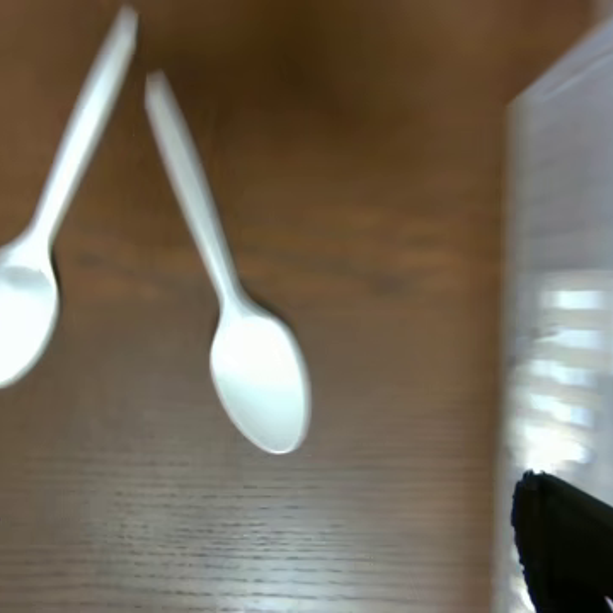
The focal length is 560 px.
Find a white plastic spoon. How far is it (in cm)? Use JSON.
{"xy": [256, 360], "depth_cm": 24.6}
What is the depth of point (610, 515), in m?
0.074
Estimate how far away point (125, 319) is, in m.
0.243
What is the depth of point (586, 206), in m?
0.247
